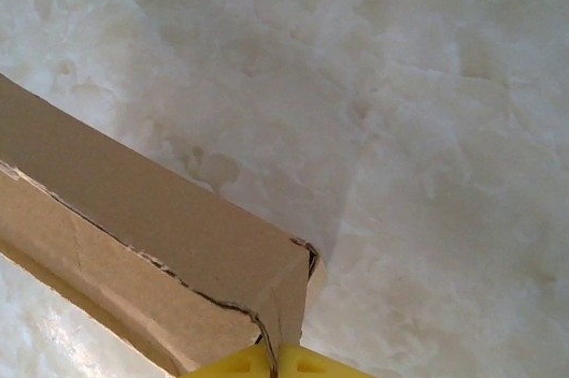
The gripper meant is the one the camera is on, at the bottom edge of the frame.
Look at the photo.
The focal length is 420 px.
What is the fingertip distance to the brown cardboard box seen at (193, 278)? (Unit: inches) approx. 1.1in
